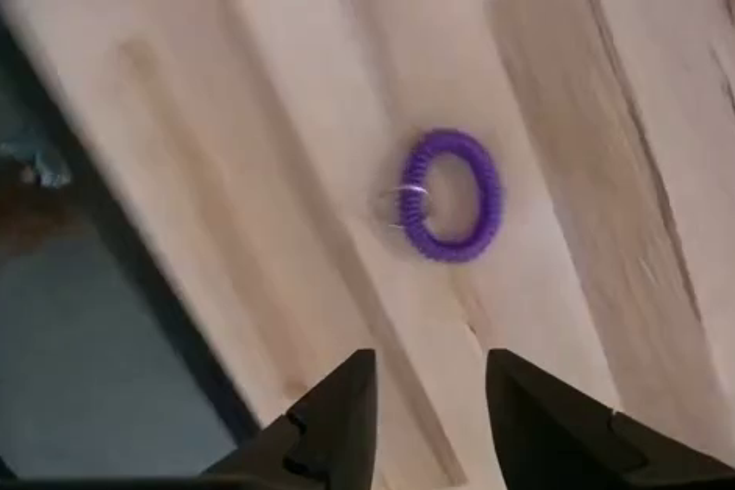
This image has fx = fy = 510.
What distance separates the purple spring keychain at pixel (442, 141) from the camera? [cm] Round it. About 21 centimeters
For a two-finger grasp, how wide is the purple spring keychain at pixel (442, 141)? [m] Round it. About 0.04 meters
